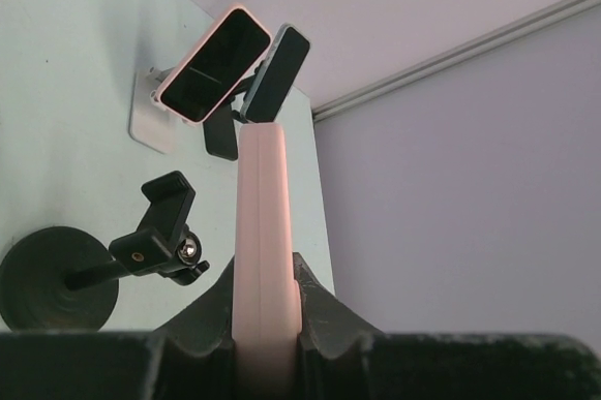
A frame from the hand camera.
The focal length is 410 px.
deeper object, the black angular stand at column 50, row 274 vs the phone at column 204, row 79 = The phone.
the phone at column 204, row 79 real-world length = 14.9 cm.
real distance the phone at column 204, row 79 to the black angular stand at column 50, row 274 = 27.7 cm.
